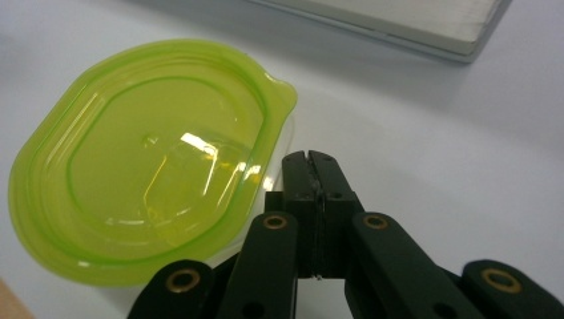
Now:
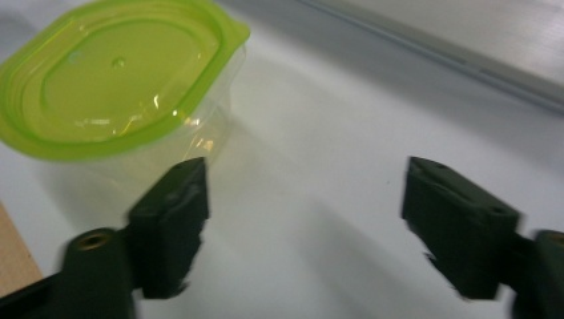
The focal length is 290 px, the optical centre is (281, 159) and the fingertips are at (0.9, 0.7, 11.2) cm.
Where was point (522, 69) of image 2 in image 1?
[424, 30]
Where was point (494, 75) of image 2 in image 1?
[400, 37]
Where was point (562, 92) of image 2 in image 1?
[459, 44]
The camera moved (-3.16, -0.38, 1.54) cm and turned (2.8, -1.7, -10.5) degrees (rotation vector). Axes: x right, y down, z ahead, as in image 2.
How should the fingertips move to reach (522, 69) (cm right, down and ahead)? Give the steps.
In image 1: (424, 30)
Lens distortion: small
With the camera's turn undone = (424, 30) rotated by (-2.8, 1.7, 10.5) degrees = (452, 73)
Shift in x = 452 - 522 = -70 px
Pixels from centre = 452 - 281 = 171 px
Depth = (focal length * move right - pixels from centre * move ahead) / shift = (290 * (-3.16) - 171 * 1.54) / (-70) = (-916.4 - 263.34) / (-70) = -1179.74 / (-70) = 16.9 cm
Right of the camera ≈ 14.2 cm
Down from the camera ≈ -5.3 cm
Offset = (right, down, depth) - fingertips = (14.2, -5.3, 16.9) - (0.9, 0.7, 11.2) = (13.3, -6.0, 5.7) cm
Would closing now pinch that exact spot? no
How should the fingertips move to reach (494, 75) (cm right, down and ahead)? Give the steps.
In image 1: (400, 37)
Lens distortion: small
With the camera's turn undone = (400, 37) rotated by (-2.8, 1.7, 10.5) degrees = (427, 76)
Shift in x = 427 - 494 = -67 px
Pixels from centre = 427 - 281 = 146 px
Depth = (focal length * move right - pixels from centre * move ahead) / shift = (290 * (-3.16) - 146 * 1.54) / (-67) = (-916.4 - 224.84) / (-67) = -1141.24 / (-67) = 17.0 cm
Right of the camera = (x - centre x) * depth / focal length = (494 - 281) * 17.0 / 290 = 12.5 cm
Down from the camera = (y - centre y) * depth / focal length = (75 - 159) * 17.0 / 290 = -4.9 cm
Offset = (right, down, depth) - fingertips = (12.5, -4.9, 17.0) - (0.9, 0.7, 11.2) = (11.6, -5.6, 5.8) cm
Would closing now pinch that exact spot? no
